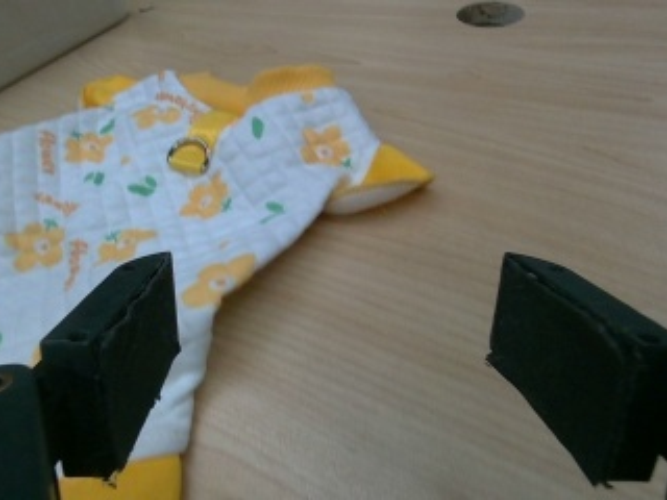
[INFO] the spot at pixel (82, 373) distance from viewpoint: 6.3 centimeters
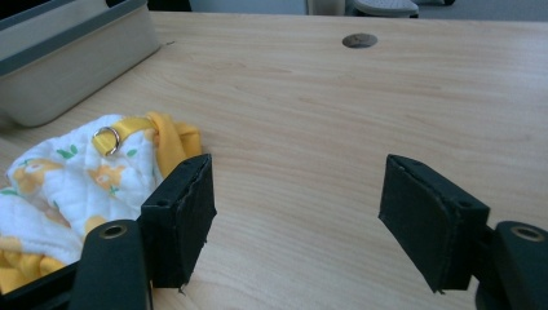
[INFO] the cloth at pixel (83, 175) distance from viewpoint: 18.9 centimeters
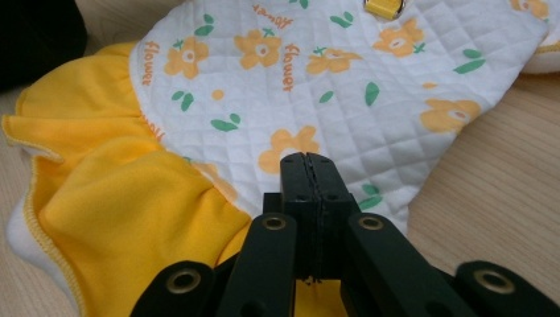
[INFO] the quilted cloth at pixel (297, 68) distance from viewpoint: 16.0 centimeters
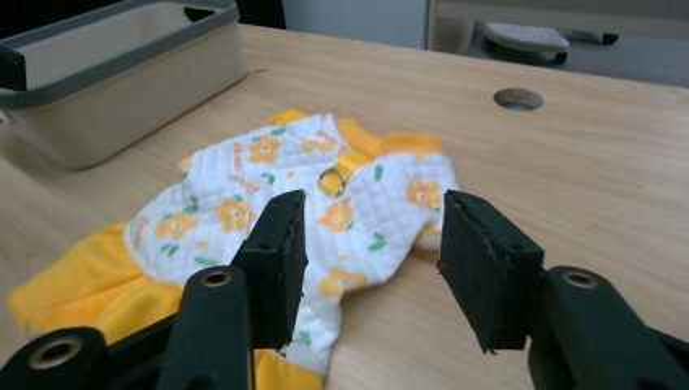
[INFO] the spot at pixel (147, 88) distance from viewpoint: 35.9 centimeters
